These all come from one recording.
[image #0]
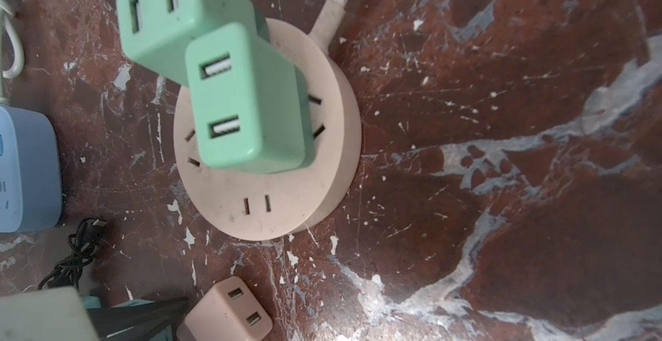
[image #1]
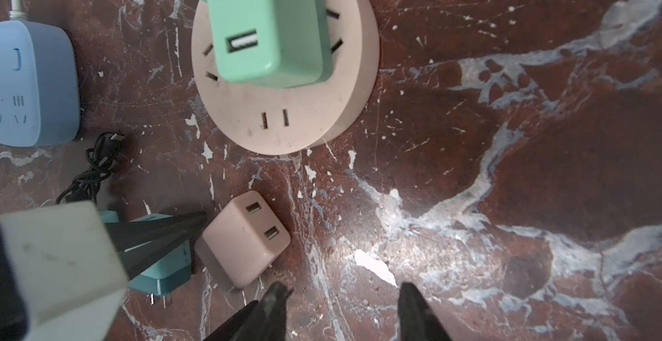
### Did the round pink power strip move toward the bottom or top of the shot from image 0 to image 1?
Top.

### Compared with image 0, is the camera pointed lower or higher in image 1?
Lower.

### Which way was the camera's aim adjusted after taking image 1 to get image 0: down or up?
Up.

